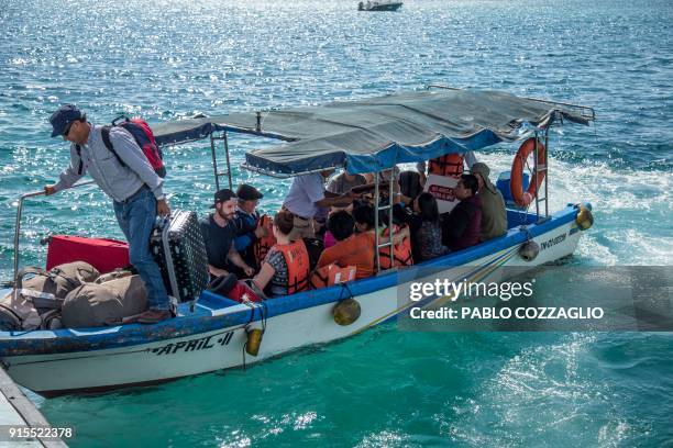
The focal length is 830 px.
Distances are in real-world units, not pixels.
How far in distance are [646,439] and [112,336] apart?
5155 mm

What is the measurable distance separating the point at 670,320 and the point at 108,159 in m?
7.27

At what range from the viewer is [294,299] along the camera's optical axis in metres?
8.43

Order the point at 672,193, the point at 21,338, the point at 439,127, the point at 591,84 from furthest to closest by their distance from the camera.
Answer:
the point at 591,84
the point at 672,193
the point at 439,127
the point at 21,338

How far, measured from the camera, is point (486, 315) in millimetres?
10531

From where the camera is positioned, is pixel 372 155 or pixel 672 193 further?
pixel 672 193

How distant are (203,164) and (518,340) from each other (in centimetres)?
1103

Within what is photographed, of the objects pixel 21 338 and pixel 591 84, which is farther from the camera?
pixel 591 84

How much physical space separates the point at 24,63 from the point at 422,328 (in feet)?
116

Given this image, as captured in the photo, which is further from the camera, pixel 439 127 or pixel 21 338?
pixel 439 127

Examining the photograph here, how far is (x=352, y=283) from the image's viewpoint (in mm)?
8883

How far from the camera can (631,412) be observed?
8500 mm

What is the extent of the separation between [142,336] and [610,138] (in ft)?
55.5

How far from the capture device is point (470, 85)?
116 feet

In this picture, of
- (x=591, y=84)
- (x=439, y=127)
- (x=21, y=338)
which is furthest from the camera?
(x=591, y=84)

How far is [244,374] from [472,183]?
12.1 ft

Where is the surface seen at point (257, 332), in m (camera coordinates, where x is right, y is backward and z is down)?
(-0.78, -8.19, 1.07)

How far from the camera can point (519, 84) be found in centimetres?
3600

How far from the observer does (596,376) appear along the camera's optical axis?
360 inches

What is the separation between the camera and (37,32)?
65.1 meters

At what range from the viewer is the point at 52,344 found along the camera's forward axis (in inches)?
290

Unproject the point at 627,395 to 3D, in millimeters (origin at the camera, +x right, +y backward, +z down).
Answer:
(3076, -8773, 1820)

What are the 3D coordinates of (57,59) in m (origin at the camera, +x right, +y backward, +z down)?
(-14.35, -42.72, -8.47)
